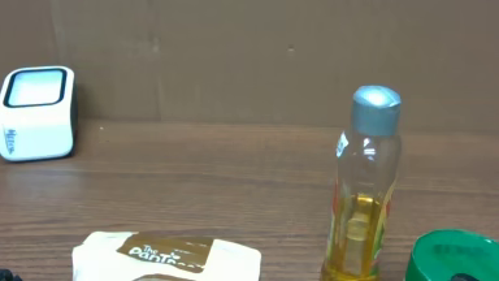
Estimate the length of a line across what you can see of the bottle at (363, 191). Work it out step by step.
Real span ≈ 3.7 cm
Endpoints: (334, 188), (390, 195)
Apparent span = √((390 - 334)² + (195 - 188)²) = 56 px
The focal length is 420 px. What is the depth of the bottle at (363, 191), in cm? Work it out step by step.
Depth = focal length × real span / apparent span = 420 × 3.7 / 56 = 27.8 cm
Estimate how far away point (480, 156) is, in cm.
54.6
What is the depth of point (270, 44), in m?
0.584
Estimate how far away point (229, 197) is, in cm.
45.8
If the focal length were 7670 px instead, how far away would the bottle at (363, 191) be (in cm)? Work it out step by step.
Depth = focal length × real span / apparent span = 7670 × 3.7 / 56 = 506.8 cm
